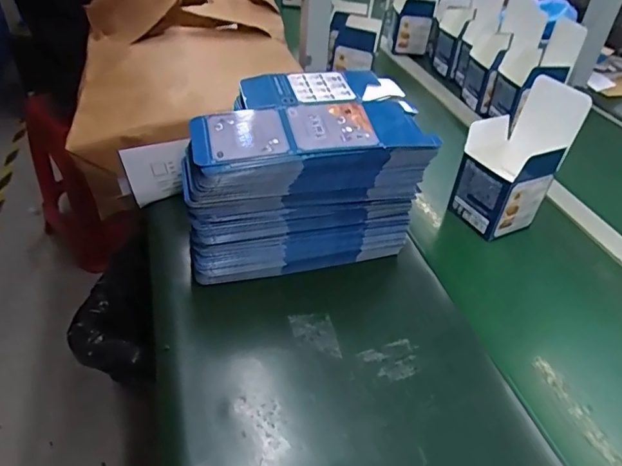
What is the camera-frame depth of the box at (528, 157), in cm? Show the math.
Edge pixels: (555, 79), (476, 231)
Real span across the view ≈ 21.6 cm
Span in pixels = sqrt((555 - 476)^2 + (231 - 79)^2) = 171 px
Focal length ≈ 480 px
Depth = focal length * real span / span in pixels = 480 * 21.6 / 171 = 60.6 cm
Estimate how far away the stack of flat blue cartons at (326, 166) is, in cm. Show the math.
Edge pixels: (184, 156), (436, 155)
Real span across the view ≈ 29.3 cm
Span in pixels = sqrt((436 - 184)^2 + (156 - 155)^2) = 252 px
Depth = focal length * real span / span in pixels = 480 * 29.3 / 252 = 55.8 cm
